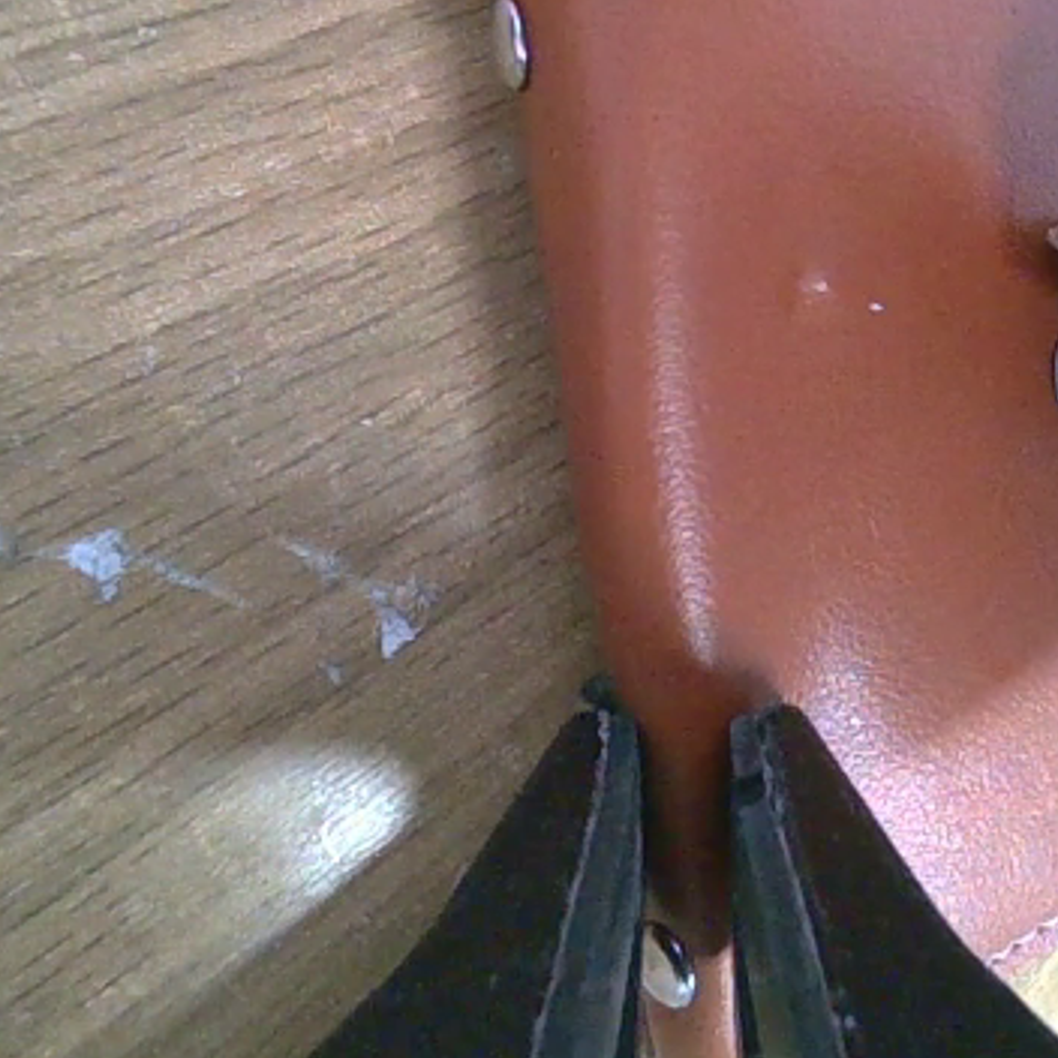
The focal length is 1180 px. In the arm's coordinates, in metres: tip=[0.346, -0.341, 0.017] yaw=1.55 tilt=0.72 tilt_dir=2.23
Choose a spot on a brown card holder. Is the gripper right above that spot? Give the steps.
Brown card holder: pixel (852, 13)
Where the gripper would land: (687, 787)
Offset right in the image: about 0.009 m
Offset up in the image: about 0.061 m
Image right, in the arm's axes = (cos(yaw), sin(yaw)) = (cos(1.55), sin(1.55)) = (0.021, 1.000)
Image up, in the arm's axes = (-sin(yaw), cos(yaw)) = (-1.000, 0.021)
Move = offset right * image right + offset up * image up = 0.009 * (0.021, 1.000) + 0.061 * (-1.000, 0.021) = (-0.061, 0.010) m
Goal = tip + move = (0.346, -0.341) + (-0.061, 0.010) = (0.285, -0.331) m
Distance to move = sqrt((-0.061)^2 + 0.010^2) = 0.062 m
Lined up (within 0.02 m)? 0.062 >= 0.02, so no
